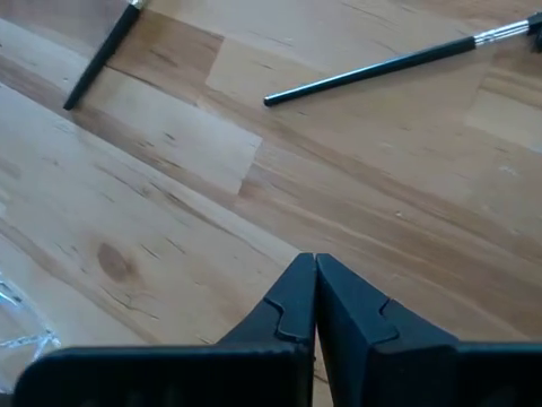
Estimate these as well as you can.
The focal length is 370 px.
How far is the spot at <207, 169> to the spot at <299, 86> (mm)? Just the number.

69

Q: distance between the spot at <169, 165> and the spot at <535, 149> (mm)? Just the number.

189

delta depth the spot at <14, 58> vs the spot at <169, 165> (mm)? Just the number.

59

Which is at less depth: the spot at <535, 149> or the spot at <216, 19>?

spot at <535, 149>

